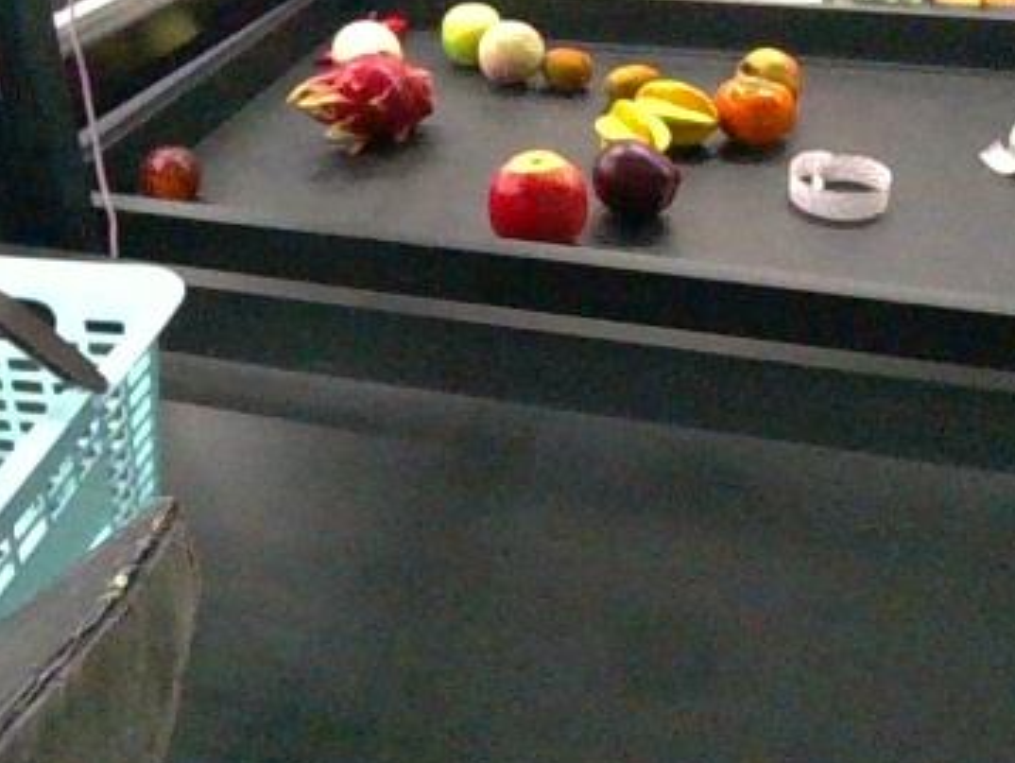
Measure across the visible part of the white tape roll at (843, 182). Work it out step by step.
Physical span ≈ 10.2 cm
Edges: (785, 180), (889, 197)
Span in pixels = sqrt((889 - 785)^2 + (197 - 180)^2) = 105 px
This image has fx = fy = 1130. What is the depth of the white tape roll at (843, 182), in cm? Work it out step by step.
Distance from the camera = focal length * physical span / span in pixels = 1130 * 10.2 / 105 = 109.8 cm
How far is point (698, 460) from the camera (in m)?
0.788
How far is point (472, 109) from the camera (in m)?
1.335
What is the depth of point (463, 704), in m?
0.614
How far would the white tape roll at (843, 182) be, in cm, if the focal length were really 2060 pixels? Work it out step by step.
Distance from the camera = focal length * physical span / span in pixels = 2060 * 10.2 / 105 = 200.1 cm
